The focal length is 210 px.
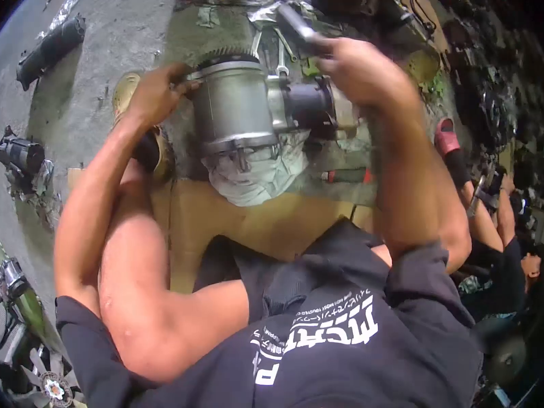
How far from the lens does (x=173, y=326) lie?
0.585 feet

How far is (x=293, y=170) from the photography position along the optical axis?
468 mm

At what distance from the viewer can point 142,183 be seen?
316mm

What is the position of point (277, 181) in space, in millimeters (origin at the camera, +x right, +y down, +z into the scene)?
(13, -48, 454)

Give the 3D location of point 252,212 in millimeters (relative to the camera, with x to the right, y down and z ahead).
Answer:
(-47, 21, 515)

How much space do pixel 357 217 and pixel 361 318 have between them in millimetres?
372

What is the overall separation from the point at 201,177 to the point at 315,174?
0.28 m

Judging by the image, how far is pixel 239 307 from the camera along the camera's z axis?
0.31 m

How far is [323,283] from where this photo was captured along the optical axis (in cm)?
32.3

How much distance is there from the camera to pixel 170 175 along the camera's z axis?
0.46m

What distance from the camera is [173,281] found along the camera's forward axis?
524 millimetres

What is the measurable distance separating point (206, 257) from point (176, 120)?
0.33 metres

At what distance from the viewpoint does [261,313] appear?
13.25 inches

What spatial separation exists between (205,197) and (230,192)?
6.8 cm

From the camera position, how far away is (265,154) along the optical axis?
43.0cm

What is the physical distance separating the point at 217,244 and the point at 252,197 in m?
0.14

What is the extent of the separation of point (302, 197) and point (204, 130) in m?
0.29

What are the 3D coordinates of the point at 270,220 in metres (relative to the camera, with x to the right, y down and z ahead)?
(-0.003, 0.042, 0.528)
